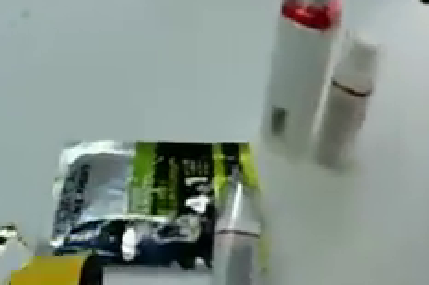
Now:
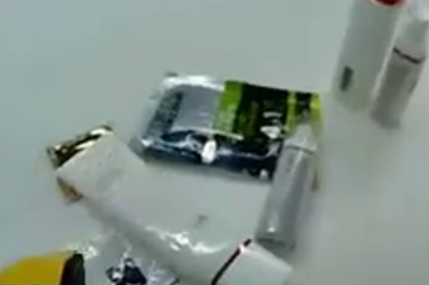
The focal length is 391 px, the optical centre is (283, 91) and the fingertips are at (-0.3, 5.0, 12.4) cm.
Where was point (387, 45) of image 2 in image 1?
[323, 76]
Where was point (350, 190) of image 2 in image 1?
[305, 259]
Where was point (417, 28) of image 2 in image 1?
[358, 55]
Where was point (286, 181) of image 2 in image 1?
[229, 280]
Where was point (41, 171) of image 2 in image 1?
out of view
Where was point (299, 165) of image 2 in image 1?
[241, 255]
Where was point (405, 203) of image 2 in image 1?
[374, 264]
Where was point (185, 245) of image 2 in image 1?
out of view
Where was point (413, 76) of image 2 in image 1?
[359, 111]
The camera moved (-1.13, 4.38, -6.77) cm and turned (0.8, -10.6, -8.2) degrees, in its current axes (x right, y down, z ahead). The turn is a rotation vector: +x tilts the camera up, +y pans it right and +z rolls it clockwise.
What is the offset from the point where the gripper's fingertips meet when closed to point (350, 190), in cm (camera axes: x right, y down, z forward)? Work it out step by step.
Same point in image 1: (305, 259)
Lens distortion: too large to triangulate
Depth ≈ 31.2 cm
Right of the camera ≈ 5.5 cm
Down from the camera ≈ 8.2 cm
Offset = (right, down, depth) − fingertips = (5.5, 8.2, 31.2) − (-0.3, 5.0, 12.4) = (5.8, 3.2, 18.8) cm
If I closed now, would that point be between the fingertips? no
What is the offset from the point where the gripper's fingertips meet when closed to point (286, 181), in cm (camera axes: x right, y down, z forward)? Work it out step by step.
Same point in image 1: (229, 280)
Lens distortion: too large to triangulate
Depth ≈ 27.1 cm
Right of the camera ≈ 0.2 cm
Down from the camera ≈ 6.4 cm
Offset = (right, down, depth) − fingertips = (0.2, 6.4, 27.1) − (-0.3, 5.0, 12.4) = (0.5, 1.4, 14.7) cm
If I closed now, would that point be between the fingertips? no
